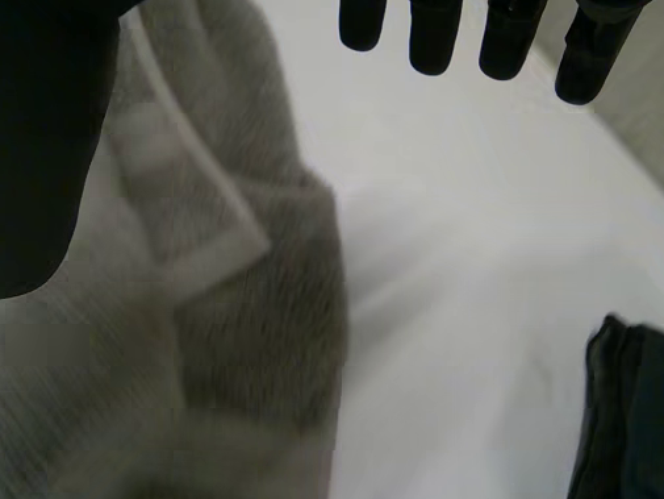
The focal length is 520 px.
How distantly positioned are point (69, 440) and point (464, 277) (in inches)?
9.83

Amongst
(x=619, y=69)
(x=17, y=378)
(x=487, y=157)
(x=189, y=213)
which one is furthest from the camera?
(x=619, y=69)

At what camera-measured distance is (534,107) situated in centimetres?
54.2

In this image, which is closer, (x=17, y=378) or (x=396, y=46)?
(x=17, y=378)

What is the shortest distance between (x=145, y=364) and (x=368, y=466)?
11.7 cm

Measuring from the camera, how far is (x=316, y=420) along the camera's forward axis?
25.0cm

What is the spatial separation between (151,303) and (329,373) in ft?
0.307

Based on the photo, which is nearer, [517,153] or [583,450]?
[583,450]

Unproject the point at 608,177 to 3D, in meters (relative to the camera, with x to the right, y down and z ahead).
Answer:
(0.292, -0.076, 0.543)

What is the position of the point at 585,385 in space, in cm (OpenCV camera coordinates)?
(17.0, 9.1, 34.2)

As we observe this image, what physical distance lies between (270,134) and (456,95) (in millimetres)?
216

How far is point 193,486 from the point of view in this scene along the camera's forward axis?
0.690 feet

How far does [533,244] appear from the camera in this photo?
1.336ft

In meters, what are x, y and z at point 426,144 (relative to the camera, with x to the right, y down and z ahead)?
(0.074, -0.082, 0.406)

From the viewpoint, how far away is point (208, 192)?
0.288m

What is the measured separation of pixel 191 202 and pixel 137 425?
120mm

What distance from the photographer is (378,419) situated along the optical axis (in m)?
0.264

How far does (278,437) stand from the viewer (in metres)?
0.237

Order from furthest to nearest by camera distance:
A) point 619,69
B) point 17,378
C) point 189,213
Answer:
point 619,69
point 189,213
point 17,378

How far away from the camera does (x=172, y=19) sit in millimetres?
336

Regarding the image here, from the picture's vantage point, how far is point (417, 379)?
0.287m

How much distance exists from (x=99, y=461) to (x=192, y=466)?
3.7 cm
